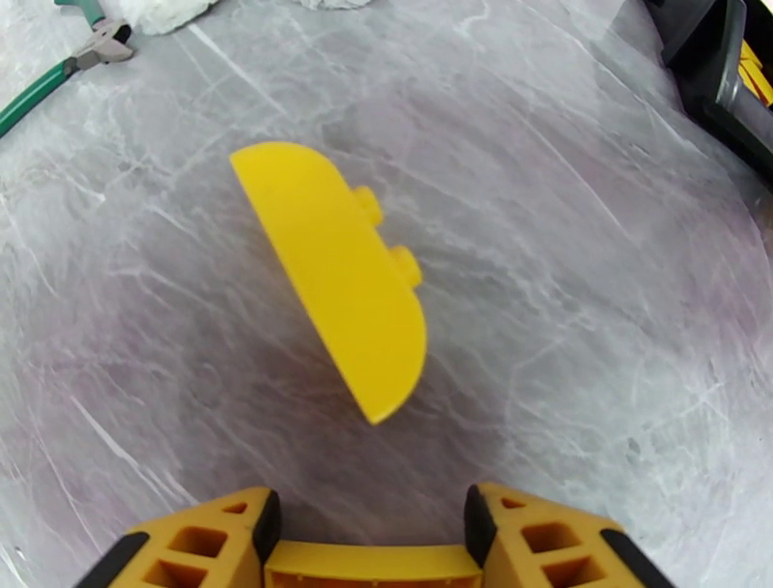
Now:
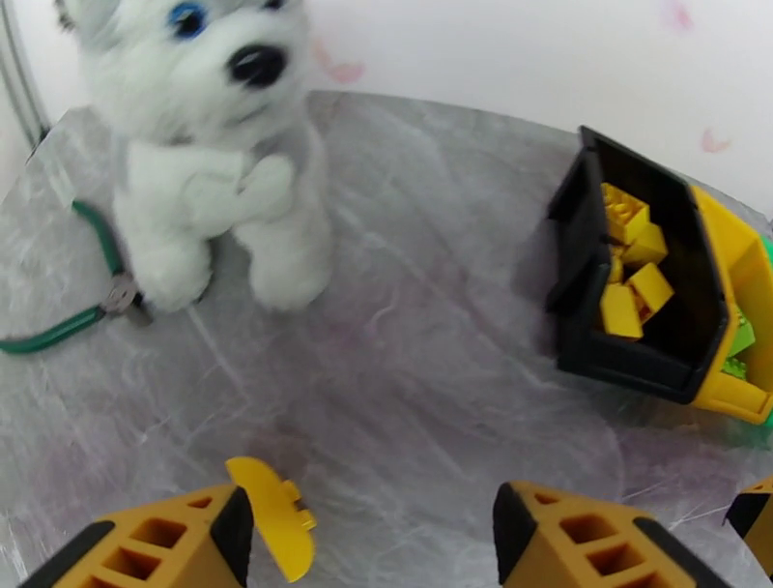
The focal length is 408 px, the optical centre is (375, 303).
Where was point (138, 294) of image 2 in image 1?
[123, 27]
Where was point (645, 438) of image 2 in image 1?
out of view
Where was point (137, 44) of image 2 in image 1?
out of view
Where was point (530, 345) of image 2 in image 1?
[659, 96]
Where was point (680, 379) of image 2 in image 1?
out of view
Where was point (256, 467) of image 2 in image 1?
[295, 156]
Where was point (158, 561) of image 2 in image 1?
on the gripper
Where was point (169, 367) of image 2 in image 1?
[155, 93]
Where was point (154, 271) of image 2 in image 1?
out of view
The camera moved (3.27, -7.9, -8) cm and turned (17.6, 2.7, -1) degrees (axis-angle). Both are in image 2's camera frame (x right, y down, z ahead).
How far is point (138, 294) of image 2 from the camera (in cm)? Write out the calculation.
Match in image 1: (123, 27)
Lens distortion: too large to triangulate
Depth ≈ 22.8 cm
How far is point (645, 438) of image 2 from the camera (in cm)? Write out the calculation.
Match in image 1: out of view, so can't triangulate
Depth ≈ 22.0 cm
